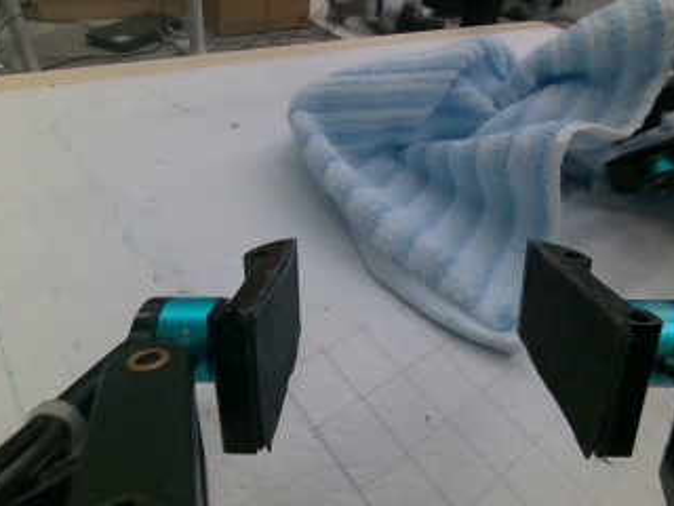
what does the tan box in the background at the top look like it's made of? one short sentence It looks like it's made of cardboard.
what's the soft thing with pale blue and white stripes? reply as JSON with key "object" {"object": "towel"}
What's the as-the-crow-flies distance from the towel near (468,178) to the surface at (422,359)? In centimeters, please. 10.3
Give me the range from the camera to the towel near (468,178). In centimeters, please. 23.1
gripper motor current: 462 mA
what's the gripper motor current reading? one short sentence The gripper motor current reads 462 mA.
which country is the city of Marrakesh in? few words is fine Morocco, in North Africa
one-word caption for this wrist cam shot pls Towel
